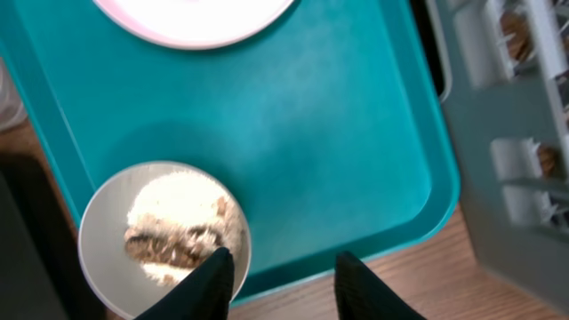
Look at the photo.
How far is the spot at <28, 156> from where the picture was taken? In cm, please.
23.8
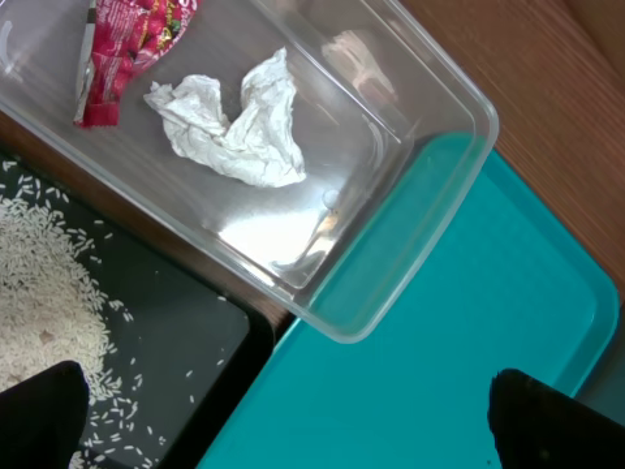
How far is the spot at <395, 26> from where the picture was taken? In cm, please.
26.4
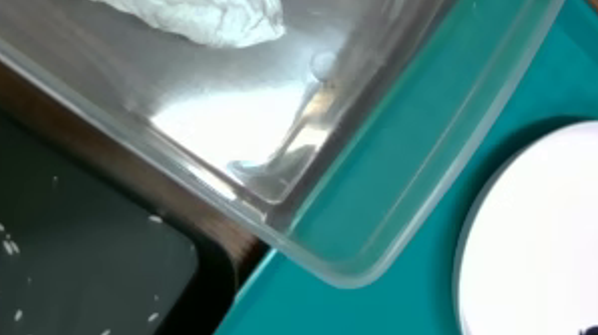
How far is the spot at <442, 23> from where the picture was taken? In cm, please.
35.9
